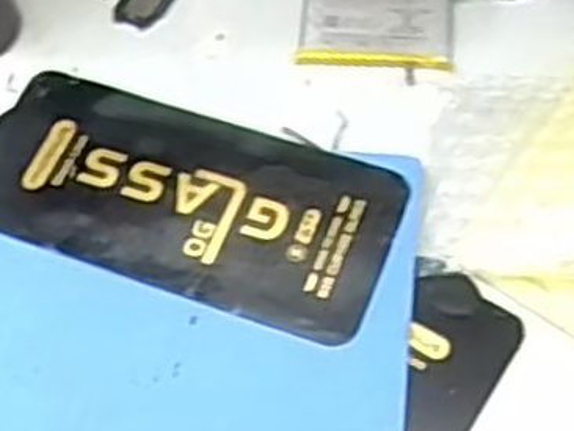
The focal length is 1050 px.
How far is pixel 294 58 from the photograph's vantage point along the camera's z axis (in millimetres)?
439

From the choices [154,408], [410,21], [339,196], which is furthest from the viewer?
[410,21]

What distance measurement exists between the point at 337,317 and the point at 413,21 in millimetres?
140

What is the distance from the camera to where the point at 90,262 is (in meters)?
0.385

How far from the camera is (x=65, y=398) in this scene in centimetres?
36.0

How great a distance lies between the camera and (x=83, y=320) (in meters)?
0.374

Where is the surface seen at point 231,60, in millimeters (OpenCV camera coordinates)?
(-23, -65, 441)

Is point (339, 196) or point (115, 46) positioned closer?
point (339, 196)

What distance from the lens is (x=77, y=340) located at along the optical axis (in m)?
0.371

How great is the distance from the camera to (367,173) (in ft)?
1.311

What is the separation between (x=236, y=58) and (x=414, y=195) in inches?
4.06

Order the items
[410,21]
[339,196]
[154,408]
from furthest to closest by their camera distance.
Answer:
1. [410,21]
2. [339,196]
3. [154,408]

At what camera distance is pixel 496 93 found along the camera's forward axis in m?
0.415

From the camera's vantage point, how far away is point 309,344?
0.365 metres

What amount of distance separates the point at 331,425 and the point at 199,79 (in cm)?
16.0

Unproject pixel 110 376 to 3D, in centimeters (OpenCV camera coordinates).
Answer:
(-6.1, 5.6, 36.3)

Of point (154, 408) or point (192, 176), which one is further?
point (192, 176)

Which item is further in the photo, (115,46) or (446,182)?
(115,46)

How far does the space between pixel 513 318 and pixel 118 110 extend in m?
0.175

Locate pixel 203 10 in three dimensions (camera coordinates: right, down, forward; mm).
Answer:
(-36, -88, 454)

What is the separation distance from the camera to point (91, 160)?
1.333ft

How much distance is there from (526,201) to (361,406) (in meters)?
0.097

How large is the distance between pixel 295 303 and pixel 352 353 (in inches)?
1.07
